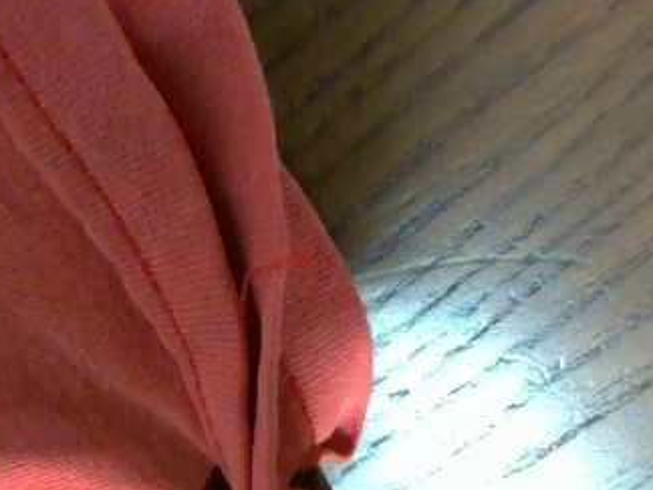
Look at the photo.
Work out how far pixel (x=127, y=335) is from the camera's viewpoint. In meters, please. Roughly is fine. 0.08 meters
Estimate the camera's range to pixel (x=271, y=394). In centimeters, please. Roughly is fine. 8 centimeters
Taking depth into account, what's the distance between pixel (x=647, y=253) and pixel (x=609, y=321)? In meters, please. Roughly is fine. 0.01 meters
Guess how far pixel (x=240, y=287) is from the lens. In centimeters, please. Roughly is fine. 8 centimeters
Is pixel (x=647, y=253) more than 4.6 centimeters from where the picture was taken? yes
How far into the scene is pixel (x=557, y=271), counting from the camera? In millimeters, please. 89 millimeters
